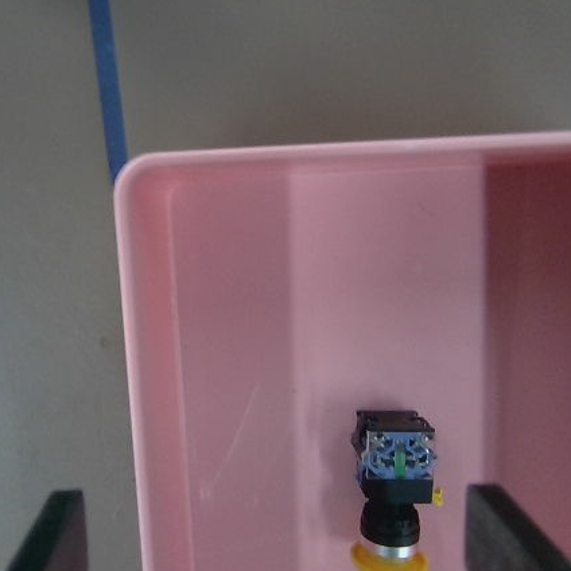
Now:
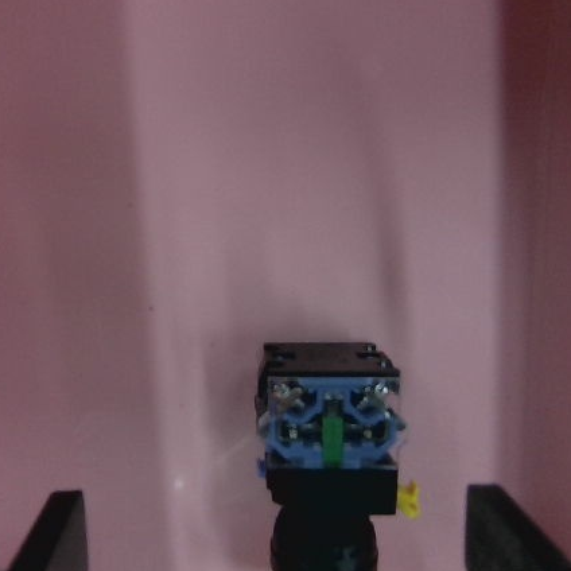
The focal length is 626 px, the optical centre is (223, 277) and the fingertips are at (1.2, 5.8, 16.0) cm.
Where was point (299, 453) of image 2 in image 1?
[382, 471]
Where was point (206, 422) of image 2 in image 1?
[322, 453]
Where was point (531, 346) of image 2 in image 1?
[503, 410]
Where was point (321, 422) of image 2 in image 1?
[393, 455]
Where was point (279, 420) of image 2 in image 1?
[372, 454]
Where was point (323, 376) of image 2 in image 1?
[395, 431]
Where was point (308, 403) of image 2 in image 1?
[387, 445]
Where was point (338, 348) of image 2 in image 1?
[399, 414]
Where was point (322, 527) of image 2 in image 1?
[392, 509]
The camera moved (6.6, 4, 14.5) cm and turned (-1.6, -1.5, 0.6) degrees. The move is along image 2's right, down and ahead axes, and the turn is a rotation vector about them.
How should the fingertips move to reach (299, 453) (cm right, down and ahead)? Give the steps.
In image 1: (382, 471)
Lens distortion: small
Corrected for the turn = (382, 471) rotated by (1.6, 1.5, -0.6) degrees = (400, 452)
Parallax in x = 400 − 299 = 101 px
Pixels from centre = 400 − 223 = 177 px
Depth = (focal length × move right − pixels from centre × move ahead) / parallax = (626 × 6.6 − 177 × 14.5) / 101 = (4131.6 − 2566.5) / 101 = 1565.1 / 101 = 15.5 cm
Right of the camera = (x − centre x) × depth / focal length = (299 − 223) × 15.5 / 626 = 1.9 cm
Down from the camera = (y − centre y) × depth / focal length = (453 − 277) × 15.5 / 626 = 4.4 cm
From the fingertips = (right, down, depth) − fingertips = (1.9, 4.4, 15.5) − (1.2, 5.8, 16.0) = (0.7, -1.4, -0.5) cm
Between the fingers? maybe
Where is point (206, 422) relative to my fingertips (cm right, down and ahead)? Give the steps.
In image 1: (322, 453)
Lens distortion: small
Corrected for the turn = (322, 453) rotated by (1.6, 1.5, -0.6) degrees = (340, 434)
Parallax in x = 340 − 206 = 134 px
Pixels from centre = 340 − 223 = 117 px
Depth = (focal length × move right − pixels from centre × move ahead) / parallax = (626 × 6.6 − 117 × 14.5) / 134 = (4131.6 − 1696.5) / 134 = 2435.1 / 134 = 18.2 cm
Right of the camera = (x − centre x) × depth / focal length = (206 − 223) × 18.2 / 626 = -0.5 cm
Down from the camera = (y − centre y) × depth / focal length = (422 − 277) × 18.2 / 626 = 4.2 cm
From the fingertips = (right, down, depth) − fingertips = (-0.5, 4.2, 18.2) − (1.2, 5.8, 16.0) = (-1.7, -1.6, 2.2) cm
Between the fingers? no
